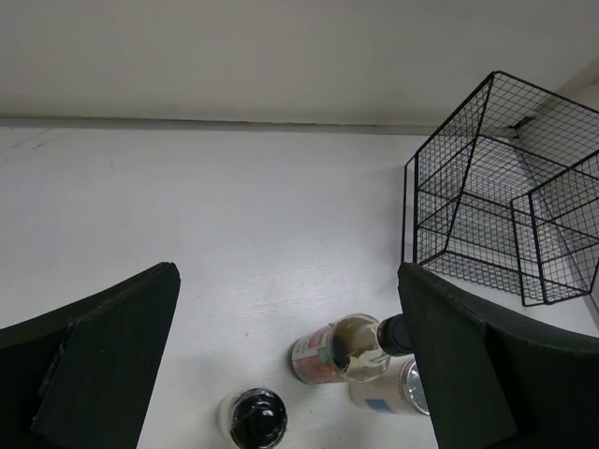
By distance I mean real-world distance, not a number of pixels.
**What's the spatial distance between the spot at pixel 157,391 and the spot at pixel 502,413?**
Roughly 44.5 cm.

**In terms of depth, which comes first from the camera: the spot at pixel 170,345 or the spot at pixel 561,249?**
The spot at pixel 170,345 sits closer.

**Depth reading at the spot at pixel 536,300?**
65.2 cm or so.

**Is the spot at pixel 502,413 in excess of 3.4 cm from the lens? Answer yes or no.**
yes

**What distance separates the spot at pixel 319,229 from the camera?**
I'd estimate 58.6 cm.

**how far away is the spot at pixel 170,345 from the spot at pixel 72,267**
Approximately 15.9 cm.

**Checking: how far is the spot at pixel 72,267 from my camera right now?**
The camera is 46.0 cm from the spot at pixel 72,267.

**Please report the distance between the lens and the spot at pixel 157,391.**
The depth is 43.3 cm.

